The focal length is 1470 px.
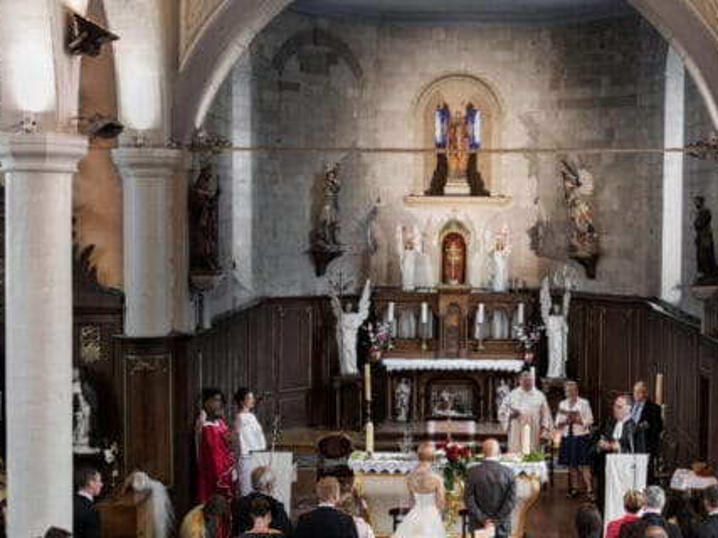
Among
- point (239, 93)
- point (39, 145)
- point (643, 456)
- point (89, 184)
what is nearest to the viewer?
point (39, 145)

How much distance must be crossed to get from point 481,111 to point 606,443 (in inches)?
418

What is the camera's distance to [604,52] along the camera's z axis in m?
23.9

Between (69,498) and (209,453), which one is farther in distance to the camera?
(209,453)

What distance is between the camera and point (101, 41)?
472 inches

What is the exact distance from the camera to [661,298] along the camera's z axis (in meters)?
22.0

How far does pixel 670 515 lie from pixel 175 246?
8.79 meters

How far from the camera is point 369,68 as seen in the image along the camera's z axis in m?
25.1

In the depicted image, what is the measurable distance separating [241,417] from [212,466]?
1.94ft

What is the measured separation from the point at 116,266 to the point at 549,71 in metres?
9.82

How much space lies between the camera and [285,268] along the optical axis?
24332 mm

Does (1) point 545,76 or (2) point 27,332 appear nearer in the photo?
(2) point 27,332

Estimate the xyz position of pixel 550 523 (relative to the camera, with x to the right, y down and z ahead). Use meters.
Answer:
(2.22, 2.96, 17.02)

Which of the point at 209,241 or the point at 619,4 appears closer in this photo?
the point at 209,241

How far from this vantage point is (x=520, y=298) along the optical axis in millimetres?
23897

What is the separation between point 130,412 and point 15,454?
586cm

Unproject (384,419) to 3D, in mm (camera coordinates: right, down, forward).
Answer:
(410, 2429, 23841)

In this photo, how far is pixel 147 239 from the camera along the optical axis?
1741 centimetres

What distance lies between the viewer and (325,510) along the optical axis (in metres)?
10.6

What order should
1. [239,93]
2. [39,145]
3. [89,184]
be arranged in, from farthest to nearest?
[239,93], [89,184], [39,145]

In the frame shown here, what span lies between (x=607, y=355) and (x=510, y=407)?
5698 millimetres

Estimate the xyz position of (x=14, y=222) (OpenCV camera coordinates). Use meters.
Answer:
(-2.62, -0.35, 11.51)

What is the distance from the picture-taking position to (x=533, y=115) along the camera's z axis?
81.7 ft
